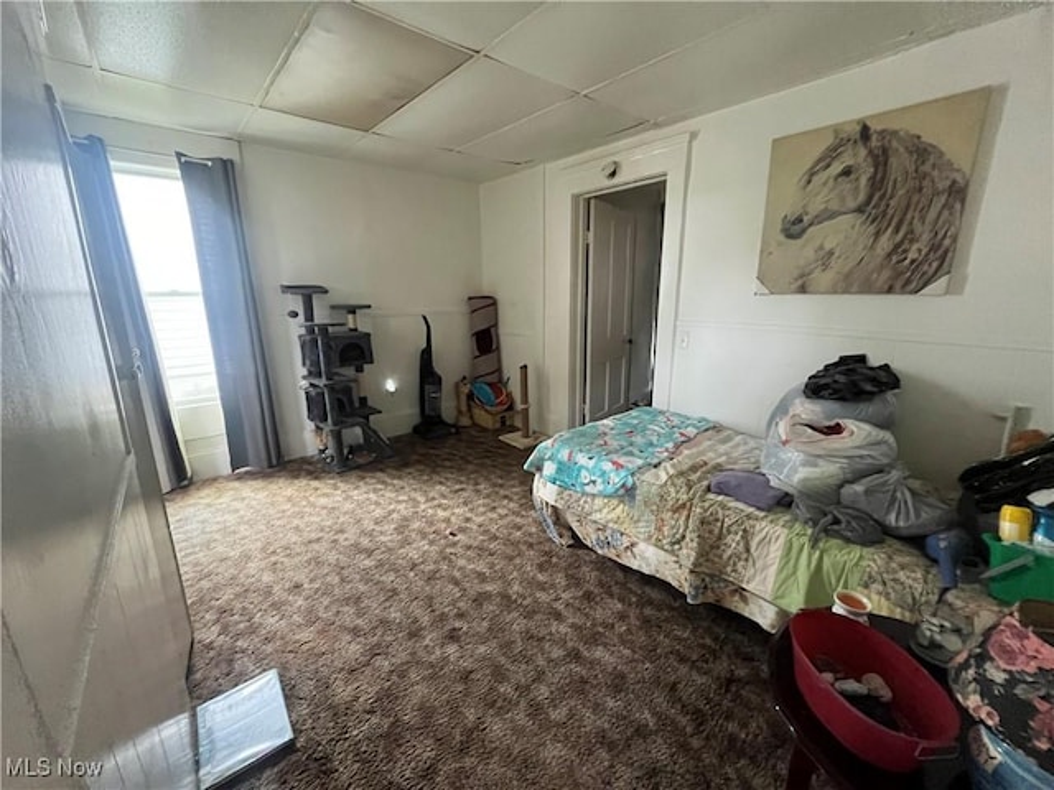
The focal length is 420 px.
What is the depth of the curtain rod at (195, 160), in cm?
282.4
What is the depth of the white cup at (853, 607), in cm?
107.5
